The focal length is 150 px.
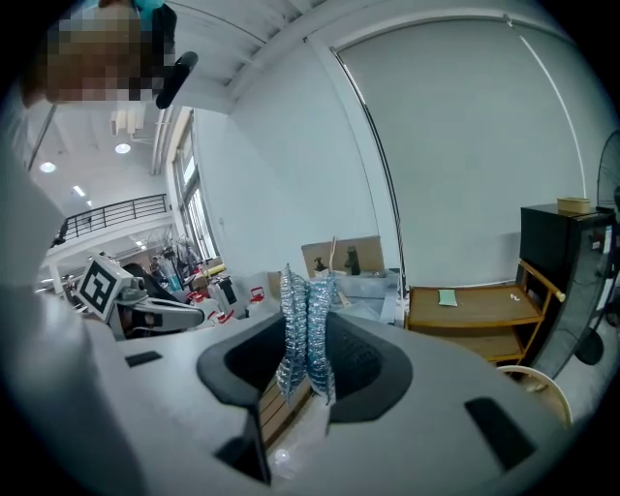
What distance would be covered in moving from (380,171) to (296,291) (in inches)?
35.04

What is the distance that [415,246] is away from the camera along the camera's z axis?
91.4cm

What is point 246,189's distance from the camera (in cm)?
145.3

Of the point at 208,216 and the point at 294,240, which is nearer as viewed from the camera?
the point at 294,240

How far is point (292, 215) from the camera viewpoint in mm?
1205

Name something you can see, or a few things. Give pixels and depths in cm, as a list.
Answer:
- scrubber (307, 329): 9.3 cm

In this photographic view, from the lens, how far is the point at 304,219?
3.759ft

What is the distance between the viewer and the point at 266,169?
4.044ft

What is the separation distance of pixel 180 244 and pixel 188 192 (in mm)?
1555

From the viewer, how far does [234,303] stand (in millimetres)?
1368

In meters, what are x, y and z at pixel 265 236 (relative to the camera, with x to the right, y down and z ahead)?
(-0.437, -0.071, 1.452)

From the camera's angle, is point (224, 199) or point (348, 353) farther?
point (224, 199)

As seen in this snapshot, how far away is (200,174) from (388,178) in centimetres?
285.0

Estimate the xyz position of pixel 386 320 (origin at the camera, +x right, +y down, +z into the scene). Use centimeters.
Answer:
(27.8, 27.5, 45.5)

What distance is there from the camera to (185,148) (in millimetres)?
2873

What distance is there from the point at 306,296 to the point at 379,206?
859 millimetres

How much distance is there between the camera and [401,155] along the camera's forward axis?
2.649ft
